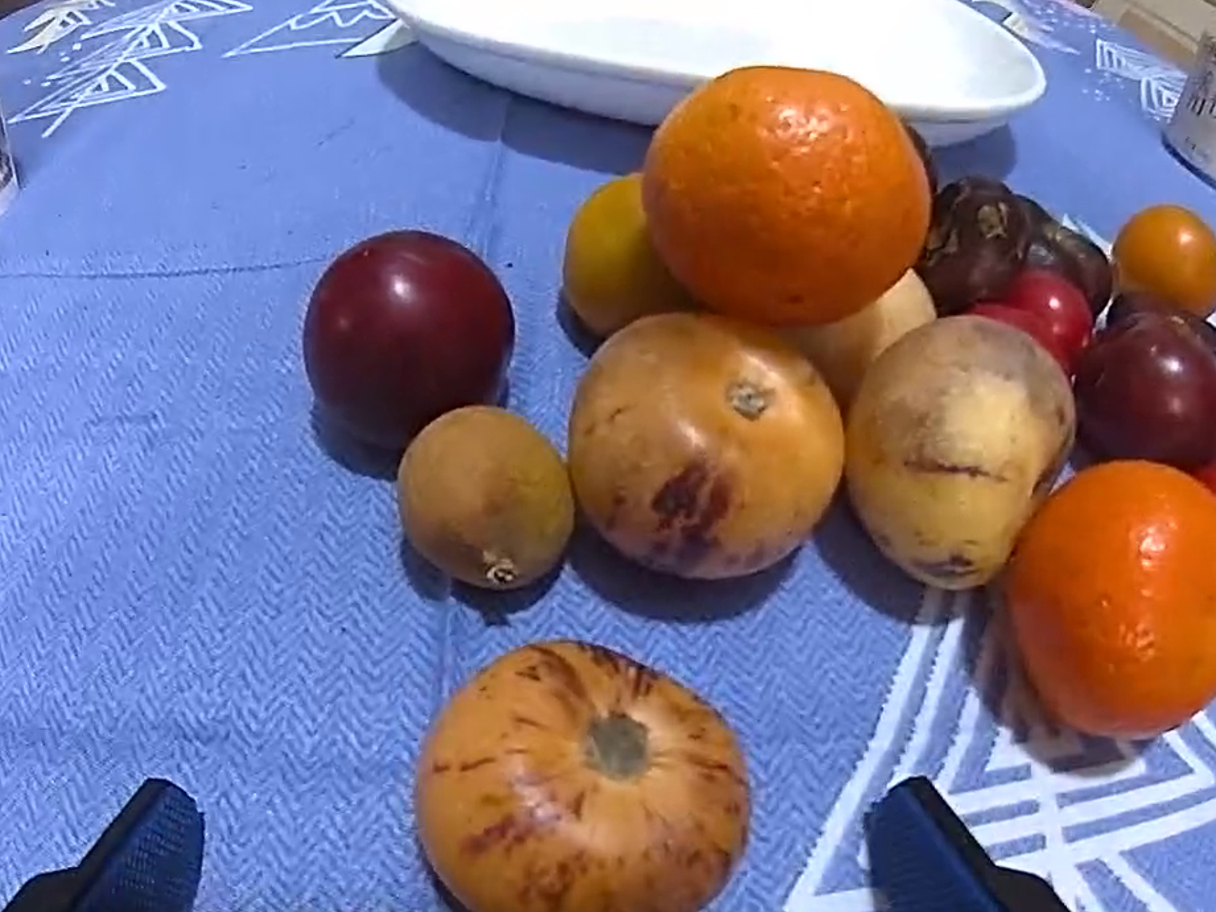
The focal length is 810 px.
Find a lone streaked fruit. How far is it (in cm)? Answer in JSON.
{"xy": [582, 793], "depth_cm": 8.5}
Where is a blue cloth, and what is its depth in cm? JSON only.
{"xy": [17, 515], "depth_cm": 14.5}
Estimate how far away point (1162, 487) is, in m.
0.10
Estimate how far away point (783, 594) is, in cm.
13.5
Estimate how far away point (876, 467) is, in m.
0.12
